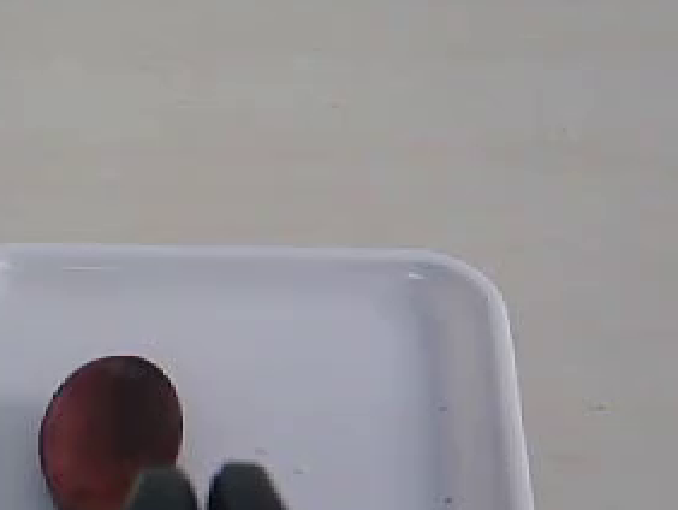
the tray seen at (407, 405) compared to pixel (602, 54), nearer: The tray seen at (407, 405)
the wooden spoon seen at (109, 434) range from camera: 33.3 cm
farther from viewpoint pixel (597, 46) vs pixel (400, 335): Pixel (597, 46)
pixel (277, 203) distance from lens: 45.6 cm
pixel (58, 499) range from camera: 32.3 cm
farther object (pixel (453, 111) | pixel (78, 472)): Pixel (453, 111)
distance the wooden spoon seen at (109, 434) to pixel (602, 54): 31.5 cm
